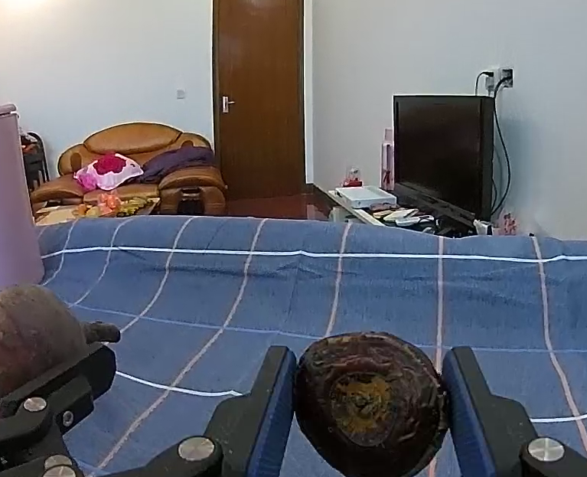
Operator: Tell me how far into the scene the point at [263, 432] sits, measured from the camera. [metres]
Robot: 0.085
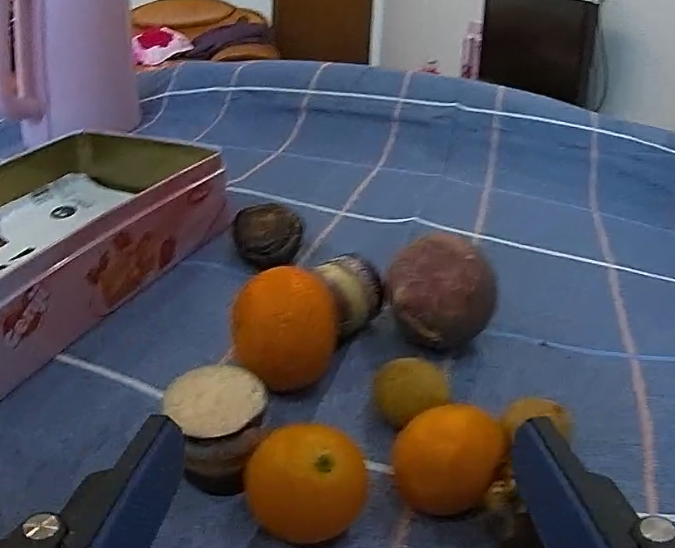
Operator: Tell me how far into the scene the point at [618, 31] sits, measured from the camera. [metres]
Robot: 1.369
